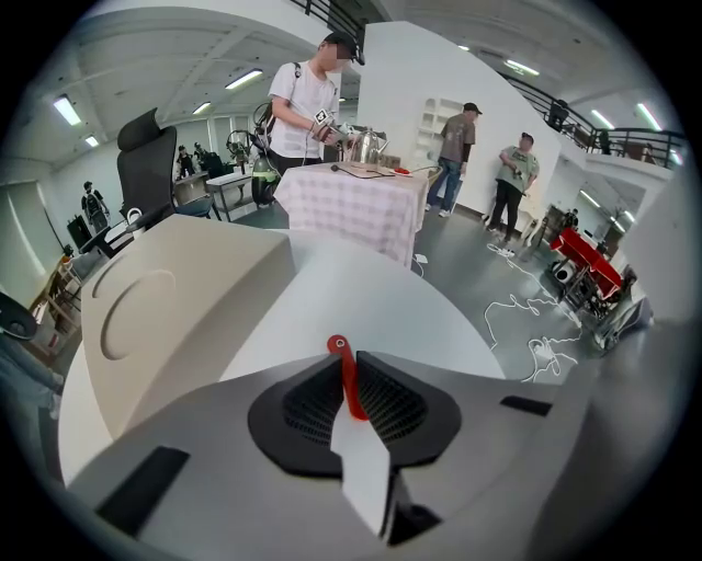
camera range gap pixel (485, 279) over pixel (404, 336): 114.3 centimetres.
camera distance pixel (205, 203) minus pixel (325, 276): 79.6 centimetres.
depth at pixel (456, 210): 269.7 centimetres.
pixel (446, 162) range from camera: 190.4 centimetres.
d(pixel (404, 336), pixel (325, 276)): 10.1 centimetres.
pixel (465, 306) depth from viewpoint: 104.1 centimetres.
straight-line distance pixel (446, 162) to pixel (456, 210): 108.8 centimetres.
distance from pixel (485, 279) to pixel (465, 306): 51.5 centimetres.
